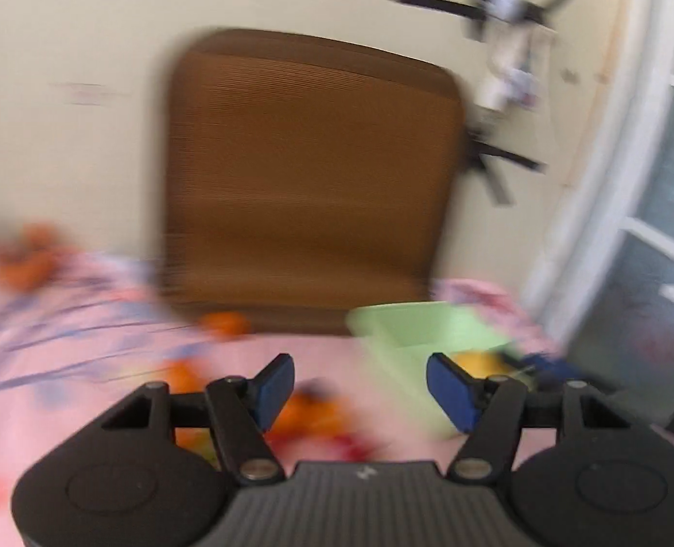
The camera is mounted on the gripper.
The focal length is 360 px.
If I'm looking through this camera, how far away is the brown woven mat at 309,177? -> around 16.1 in
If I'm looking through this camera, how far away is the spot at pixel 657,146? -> around 15.1 in
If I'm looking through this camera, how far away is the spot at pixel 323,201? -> around 16.8 in
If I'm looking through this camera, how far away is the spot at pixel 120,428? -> around 2.8 in
